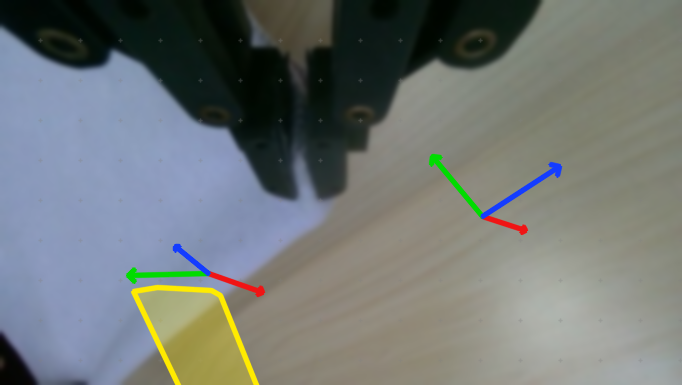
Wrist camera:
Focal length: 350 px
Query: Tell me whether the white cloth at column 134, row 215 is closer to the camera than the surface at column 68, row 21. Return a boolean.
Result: false
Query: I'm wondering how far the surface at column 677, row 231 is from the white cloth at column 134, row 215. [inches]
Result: 11.9 inches
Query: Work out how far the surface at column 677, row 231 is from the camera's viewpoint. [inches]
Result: 6.5 inches
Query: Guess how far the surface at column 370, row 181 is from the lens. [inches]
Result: 7.5 inches
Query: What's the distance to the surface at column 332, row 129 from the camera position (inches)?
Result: 3.1 inches
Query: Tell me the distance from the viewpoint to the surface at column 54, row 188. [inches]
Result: 9.2 inches
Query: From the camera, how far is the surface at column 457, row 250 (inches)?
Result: 8.0 inches
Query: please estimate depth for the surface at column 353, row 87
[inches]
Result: 2.5 inches
